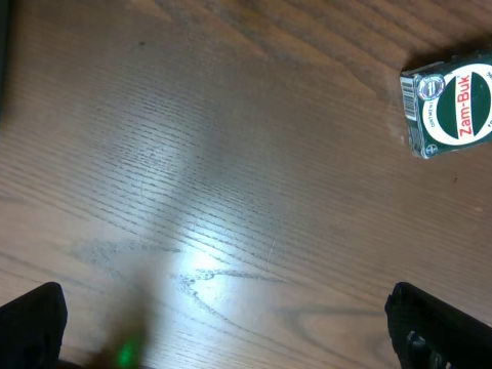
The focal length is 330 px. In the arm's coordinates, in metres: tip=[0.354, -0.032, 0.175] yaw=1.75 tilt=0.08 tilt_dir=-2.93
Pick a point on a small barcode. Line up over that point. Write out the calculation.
Small barcode: at (406, 81)
Spot straight below the gripper: (222, 143)
Error right in the image ≈ 0.130 m
Error up in the image ≈ 0.051 m
Image right, in the arm's axes = (cos(yaw), sin(yaw)) = (cos(1.75), sin(1.75)) = (-0.178, 0.984)
Image up, in the arm's axes = (-sin(yaw), cos(yaw)) = (-0.984, -0.178)
Move = error right · image right + error up · image up = 0.130 · (-0.178, 0.984) + 0.051 · (-0.984, -0.178) = (-0.073, 0.119) m
Goal = tip + move = (0.354, -0.032) + (-0.073, 0.119) = (0.281, 0.087) m
Distance to move = √((-0.073)² + 0.119²) = 0.140 m
Lined up before moving (within 0.02 m)? 0.140 ≥ 0.02, so no
